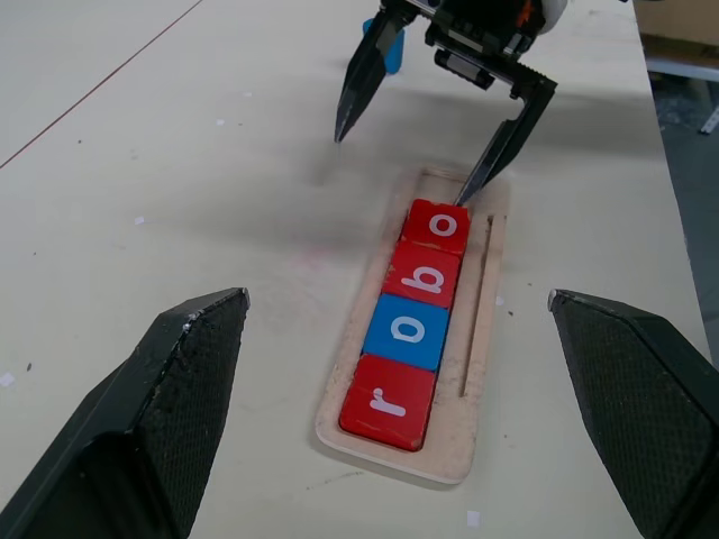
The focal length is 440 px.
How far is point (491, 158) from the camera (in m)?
0.208
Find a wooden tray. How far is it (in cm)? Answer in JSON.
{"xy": [443, 460], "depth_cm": 14.7}
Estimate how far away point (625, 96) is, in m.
0.304
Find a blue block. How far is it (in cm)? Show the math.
Pixel: (408, 330)
Edges: (371, 323), (444, 341)
Size in the image = √((444 − 371)² + (341 − 323)²) = 75 px
Physical size ≈ 2.9 cm
Distance = focal length × physical size / size in the image = 440 × 2.9 / 75 = 17.0 cm
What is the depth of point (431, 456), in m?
0.147
